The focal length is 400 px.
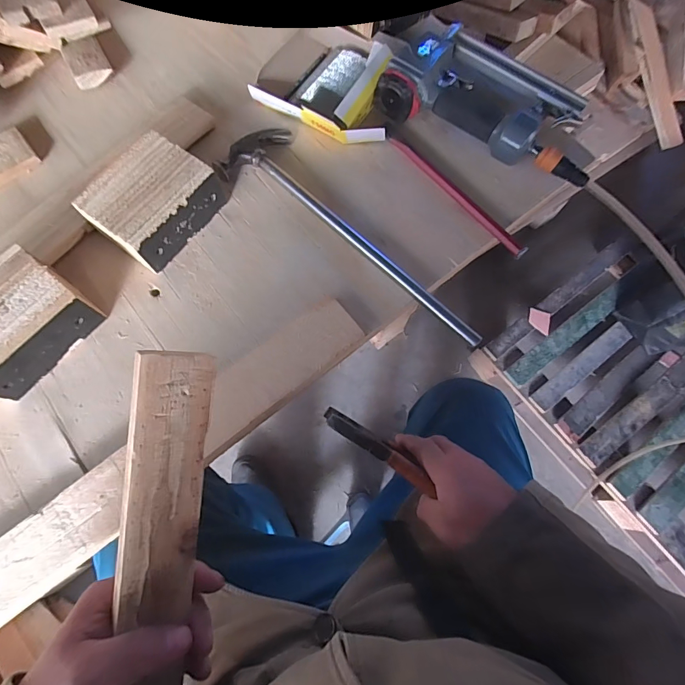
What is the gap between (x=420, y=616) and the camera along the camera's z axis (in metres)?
0.34

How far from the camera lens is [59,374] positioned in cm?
41.5

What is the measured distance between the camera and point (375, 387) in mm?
1058

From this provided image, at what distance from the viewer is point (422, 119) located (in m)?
0.52

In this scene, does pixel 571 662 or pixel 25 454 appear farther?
pixel 25 454

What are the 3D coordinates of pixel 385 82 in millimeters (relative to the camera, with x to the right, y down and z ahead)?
(51, -312, 482)

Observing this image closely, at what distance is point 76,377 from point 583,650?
19.67 inches

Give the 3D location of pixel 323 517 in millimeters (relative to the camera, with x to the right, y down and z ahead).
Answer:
(-44, 413, 952)

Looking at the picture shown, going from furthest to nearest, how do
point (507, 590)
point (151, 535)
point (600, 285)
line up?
1. point (600, 285)
2. point (507, 590)
3. point (151, 535)

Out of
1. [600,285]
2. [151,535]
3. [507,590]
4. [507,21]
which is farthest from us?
[600,285]

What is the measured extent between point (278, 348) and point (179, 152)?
0.24m

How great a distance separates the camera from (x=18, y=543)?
1.165 ft

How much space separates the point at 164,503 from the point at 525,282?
1068mm

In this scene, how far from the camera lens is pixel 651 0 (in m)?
0.70

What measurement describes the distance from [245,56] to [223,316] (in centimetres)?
38.6

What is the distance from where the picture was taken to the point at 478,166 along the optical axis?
508 mm

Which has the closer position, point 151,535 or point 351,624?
point 151,535

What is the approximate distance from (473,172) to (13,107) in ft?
1.99

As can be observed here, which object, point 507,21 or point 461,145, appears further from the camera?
point 507,21

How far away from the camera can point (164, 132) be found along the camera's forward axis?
1.615ft

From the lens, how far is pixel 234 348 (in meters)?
0.42

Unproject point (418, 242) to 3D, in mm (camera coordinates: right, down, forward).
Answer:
(90, -118, 474)

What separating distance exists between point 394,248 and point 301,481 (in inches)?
27.36
